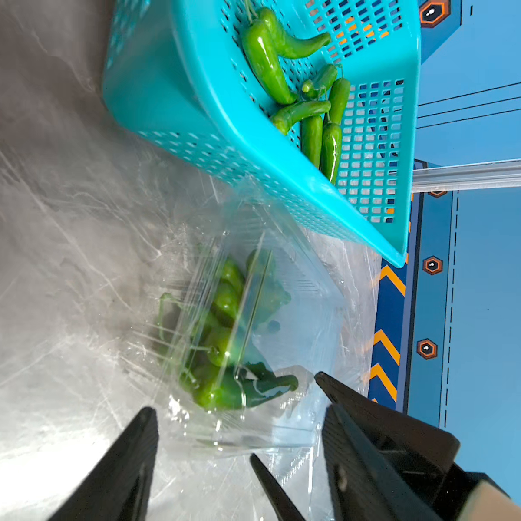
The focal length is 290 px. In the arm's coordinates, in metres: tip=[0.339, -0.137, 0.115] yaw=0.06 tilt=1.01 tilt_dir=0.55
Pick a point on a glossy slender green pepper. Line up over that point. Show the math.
Glossy slender green pepper: at (256, 40)
Spot straight below the gripper: (89, 353)
Gap right in the picture ≈ 0.125 m
Gap up in the picture ≈ 0.201 m
Picture right, in the arm's axes = (cos(yaw), sin(yaw)) = (cos(0.06), sin(0.06)) = (0.998, 0.060)
Picture up, in the arm's axes = (-sin(yaw), cos(yaw)) = (-0.060, 0.998)
Move = gap right × picture right + gap up × picture up = 0.125 × (0.998, 0.060) + 0.201 × (-0.060, 0.998) = (0.113, 0.208) m
Goal = tip + move = (0.339, -0.137) + (0.113, 0.208) = (0.452, 0.071) m
Distance to move = √(0.113² + 0.208²) = 0.237 m
Lined up already (within 0.02 m)? 0.237 ≥ 0.02, so no
